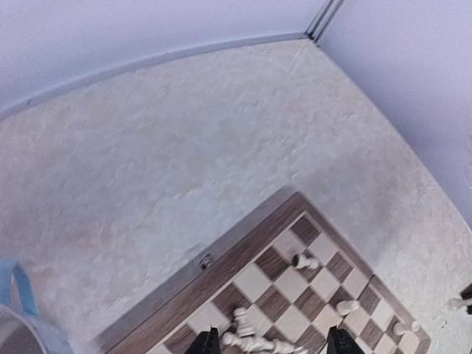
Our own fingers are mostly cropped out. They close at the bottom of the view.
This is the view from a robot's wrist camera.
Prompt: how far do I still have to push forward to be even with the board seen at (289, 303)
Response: 152 mm

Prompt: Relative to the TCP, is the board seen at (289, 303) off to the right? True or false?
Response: true

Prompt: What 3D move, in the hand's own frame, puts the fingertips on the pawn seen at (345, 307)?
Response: 83 mm right, 154 mm down, 155 mm forward

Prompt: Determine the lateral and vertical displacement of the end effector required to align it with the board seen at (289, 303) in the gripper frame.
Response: 21 mm right, 140 mm down

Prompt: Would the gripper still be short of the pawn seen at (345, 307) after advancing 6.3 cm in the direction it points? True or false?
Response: true

